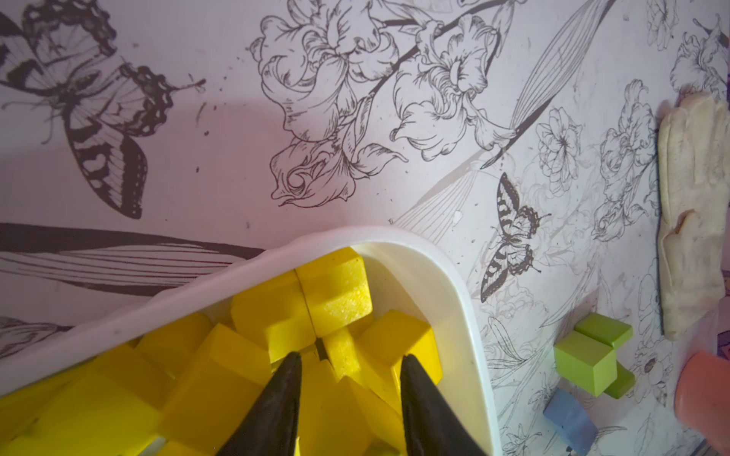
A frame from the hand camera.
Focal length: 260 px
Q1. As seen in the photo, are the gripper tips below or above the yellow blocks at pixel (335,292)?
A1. below

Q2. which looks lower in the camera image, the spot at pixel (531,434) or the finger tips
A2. the spot at pixel (531,434)

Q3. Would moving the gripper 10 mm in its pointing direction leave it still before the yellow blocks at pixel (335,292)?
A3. yes

